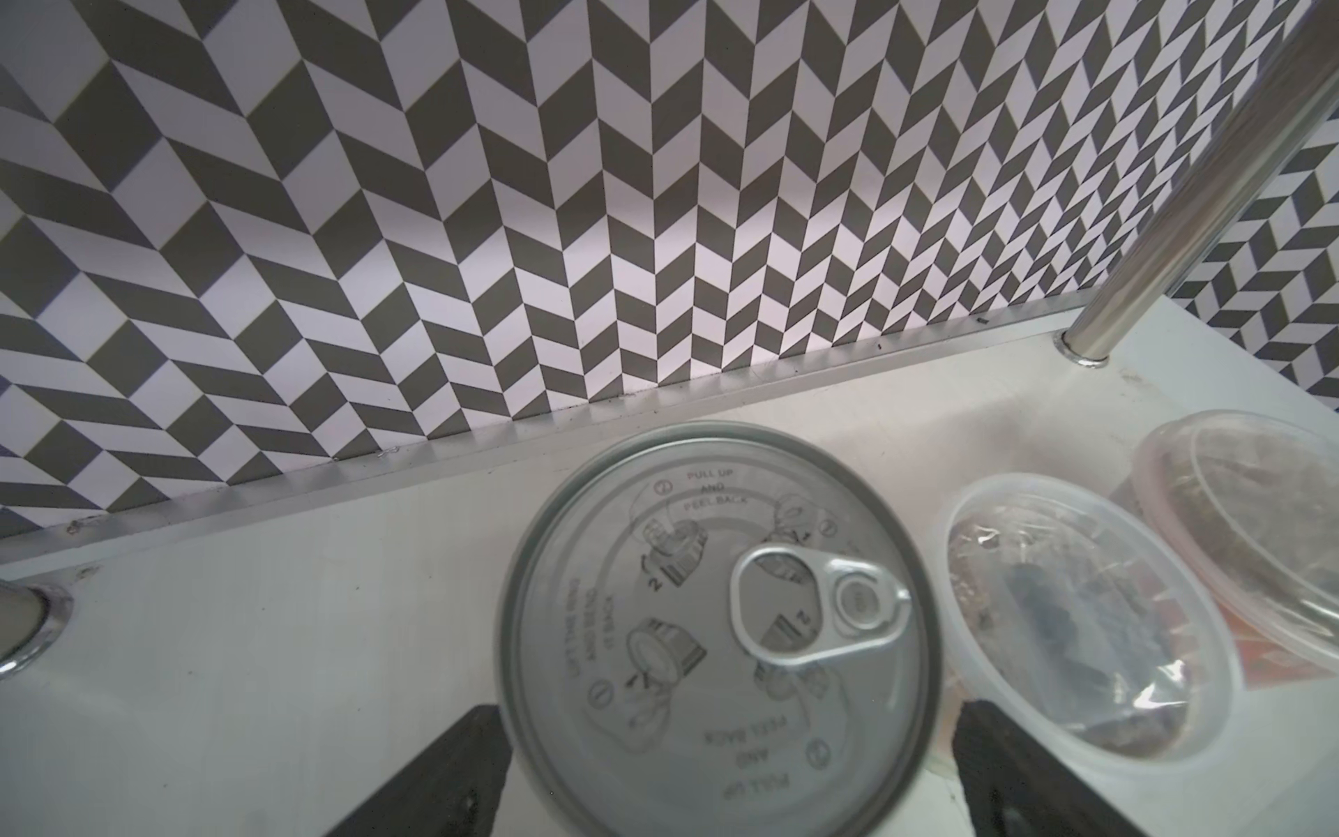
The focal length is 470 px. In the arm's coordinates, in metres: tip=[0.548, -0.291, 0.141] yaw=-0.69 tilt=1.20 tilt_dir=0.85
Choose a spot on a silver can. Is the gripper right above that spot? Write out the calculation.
Silver can: pixel (774, 722)
Where the gripper would land: (696, 762)
Offset right in the picture ≈ 0.007 m
Offset up in the picture ≈ -0.007 m (as if seen from straight overhead; perspective puts the point's pixel above the landing spot)
Picture right, in the arm's axes = (cos(yaw), sin(yaw)) = (cos(-0.69), sin(-0.69)) = (0.771, -0.637)
Picture up, in the arm's axes = (-sin(yaw), cos(yaw)) = (0.637, 0.771)
Move = offset right * picture right + offset up * picture up = 0.007 * (0.771, -0.637) + (-0.007) * (0.637, 0.771) = (0.001, -0.010) m
Goal = tip + move = (0.548, -0.291) + (0.001, -0.010) = (0.549, -0.301) m
Length of the move = sqrt(0.001^2 + (-0.010)^2) = 0.010 m
Lined up (within 0.02 m)? 0.010 < 0.02, so yes
